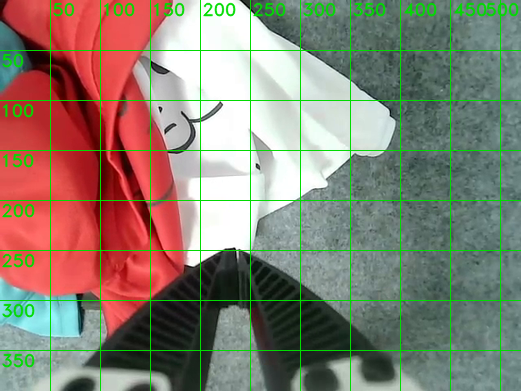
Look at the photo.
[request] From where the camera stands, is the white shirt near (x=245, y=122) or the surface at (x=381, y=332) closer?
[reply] the white shirt near (x=245, y=122)
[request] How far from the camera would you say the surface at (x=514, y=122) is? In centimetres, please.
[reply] 22.5 cm
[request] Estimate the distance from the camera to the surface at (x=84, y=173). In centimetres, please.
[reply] 15.7 cm
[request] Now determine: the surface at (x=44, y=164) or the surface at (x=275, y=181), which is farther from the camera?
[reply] the surface at (x=275, y=181)
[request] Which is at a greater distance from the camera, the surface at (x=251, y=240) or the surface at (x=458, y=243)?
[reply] the surface at (x=458, y=243)
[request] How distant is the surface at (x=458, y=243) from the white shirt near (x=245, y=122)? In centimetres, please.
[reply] 16.1 cm
